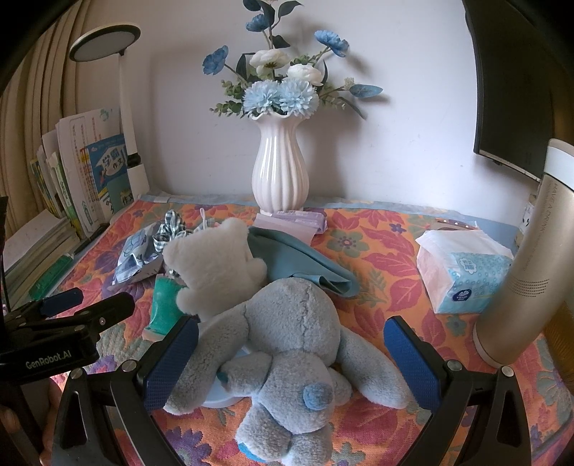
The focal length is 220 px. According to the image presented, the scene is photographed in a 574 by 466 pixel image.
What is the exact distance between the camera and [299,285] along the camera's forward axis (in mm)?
148

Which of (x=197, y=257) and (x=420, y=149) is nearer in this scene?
(x=197, y=257)

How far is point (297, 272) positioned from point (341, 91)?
34.7 centimetres

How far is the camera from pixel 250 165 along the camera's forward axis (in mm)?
439

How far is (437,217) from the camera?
34.2 centimetres

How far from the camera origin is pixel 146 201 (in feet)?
1.377

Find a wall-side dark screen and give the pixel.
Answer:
(509, 82)

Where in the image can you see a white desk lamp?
[108, 47]

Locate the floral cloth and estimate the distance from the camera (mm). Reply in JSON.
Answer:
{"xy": [377, 251], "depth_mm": 271}

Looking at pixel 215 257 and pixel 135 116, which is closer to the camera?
pixel 215 257

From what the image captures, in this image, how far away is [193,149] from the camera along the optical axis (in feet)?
1.433

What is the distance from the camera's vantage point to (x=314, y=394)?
0.283ft

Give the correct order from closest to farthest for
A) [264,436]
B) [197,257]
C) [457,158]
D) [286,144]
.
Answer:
1. [264,436]
2. [197,257]
3. [286,144]
4. [457,158]

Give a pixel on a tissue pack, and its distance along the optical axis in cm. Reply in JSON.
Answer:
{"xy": [463, 269], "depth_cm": 15.3}

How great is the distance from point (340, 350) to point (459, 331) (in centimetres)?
13.5

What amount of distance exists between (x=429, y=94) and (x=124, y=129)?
0.662 m

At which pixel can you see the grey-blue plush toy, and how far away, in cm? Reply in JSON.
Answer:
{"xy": [287, 344], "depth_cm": 11.9}

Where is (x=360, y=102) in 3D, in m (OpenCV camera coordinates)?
(0.132, -0.278, 0.324)

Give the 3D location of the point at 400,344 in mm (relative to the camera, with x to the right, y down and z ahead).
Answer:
(52, 42, 87)

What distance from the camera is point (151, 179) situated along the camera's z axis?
0.494 m

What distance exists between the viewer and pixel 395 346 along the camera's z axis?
0.092 meters

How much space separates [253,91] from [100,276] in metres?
0.350
